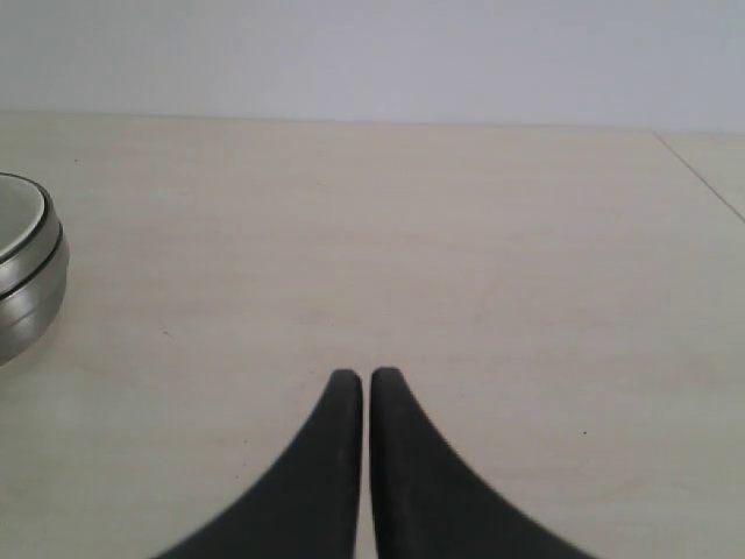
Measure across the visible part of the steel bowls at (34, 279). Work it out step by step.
Physical size: about 9.5 cm
Opposite edges: (34, 182), (34, 341)
Size in the image = 341 - 182 = 159 px
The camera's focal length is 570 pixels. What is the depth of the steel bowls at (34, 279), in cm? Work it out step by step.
Distance = focal length * physical size / size in the image = 570 * 9.5 / 159 = 34.1 cm
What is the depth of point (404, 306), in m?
0.397
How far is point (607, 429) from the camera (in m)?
0.320
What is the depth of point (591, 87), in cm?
64.3
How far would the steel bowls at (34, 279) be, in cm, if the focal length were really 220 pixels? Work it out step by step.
Distance = focal length * physical size / size in the image = 220 * 9.5 / 159 = 13.1 cm
